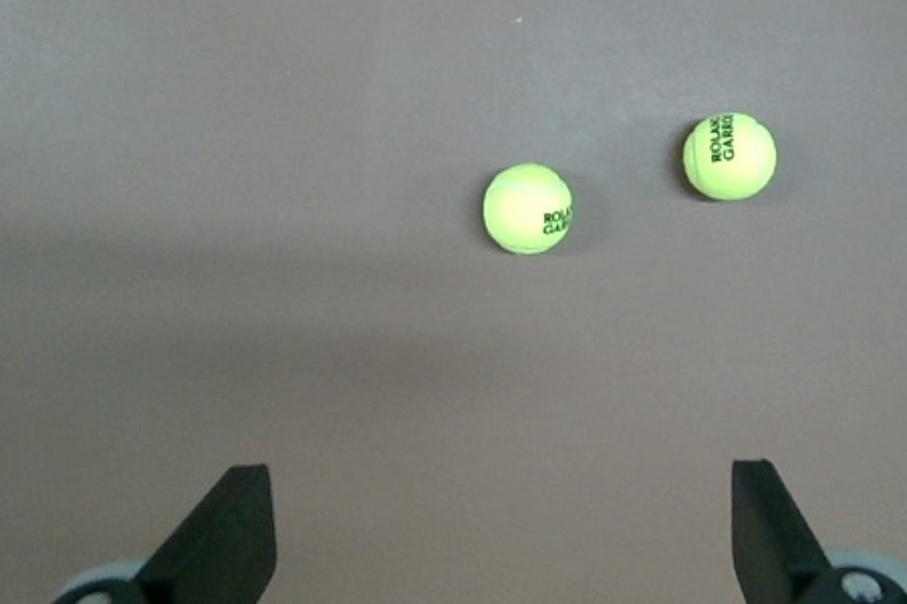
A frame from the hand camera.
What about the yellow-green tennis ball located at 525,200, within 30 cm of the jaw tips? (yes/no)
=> no
